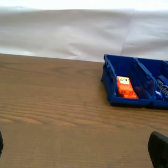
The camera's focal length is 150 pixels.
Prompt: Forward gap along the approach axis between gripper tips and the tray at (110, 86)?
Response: About 287 mm.

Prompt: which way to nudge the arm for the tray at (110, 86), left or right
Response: Right.

